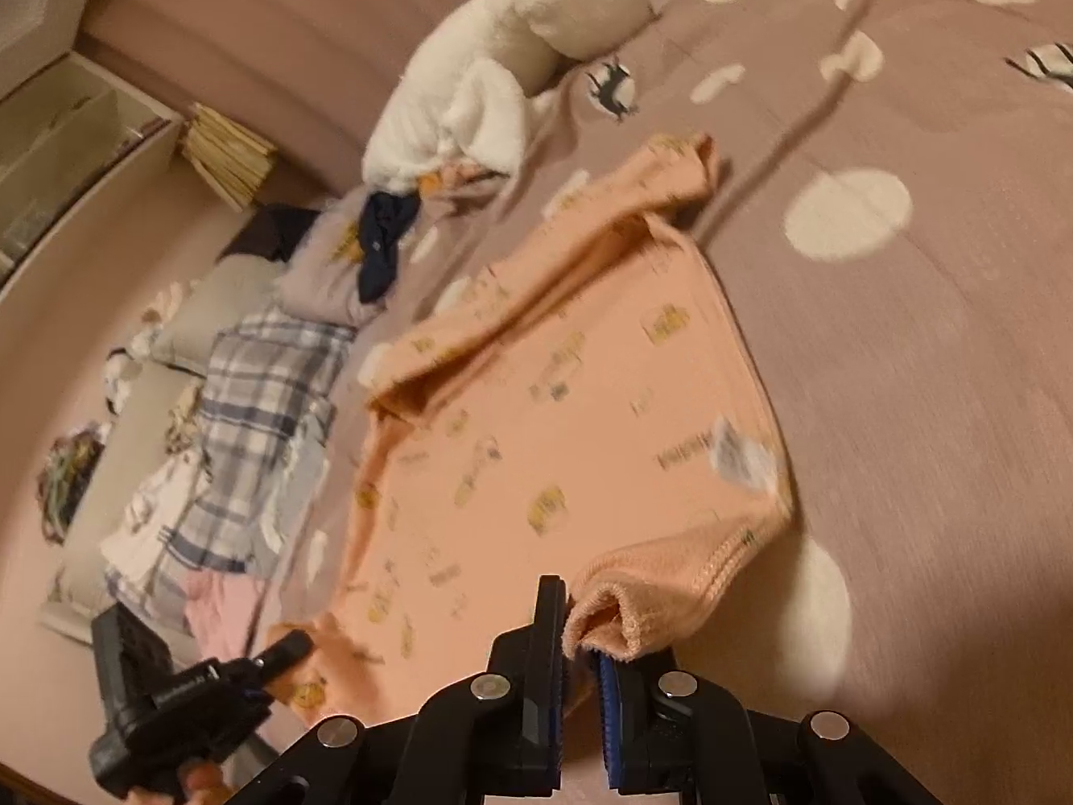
Operator: From which side of the photo should a sideways-moving cover start so that the small white tag seen at (737, 457) stays visible longer than the white plush toy, right or left?
Robot: left
Operator: Making a collage where they overlap and the real depth order is kept, which of the small white tag seen at (737, 457) or the white plush toy goes in front?
Robot: the small white tag
Operator: In this photo, which way should my eyes move to go from the white plush toy to the small white tag seen at (737, 457), left or right?
Robot: right
Operator: Would the white plush toy need a longer hook than the small white tag seen at (737, 457) to pull it in to the camera?
Robot: yes
